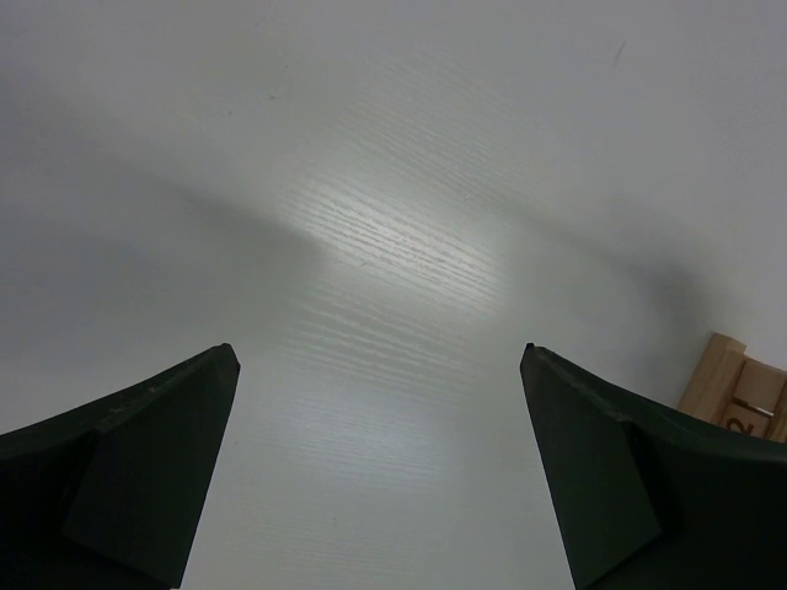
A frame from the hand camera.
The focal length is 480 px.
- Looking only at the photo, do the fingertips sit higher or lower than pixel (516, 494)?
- higher
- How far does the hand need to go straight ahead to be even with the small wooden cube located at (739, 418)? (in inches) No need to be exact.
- 3 in
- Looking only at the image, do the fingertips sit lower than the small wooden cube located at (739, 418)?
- no
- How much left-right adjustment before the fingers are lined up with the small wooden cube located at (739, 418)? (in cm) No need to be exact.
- 27 cm to the right
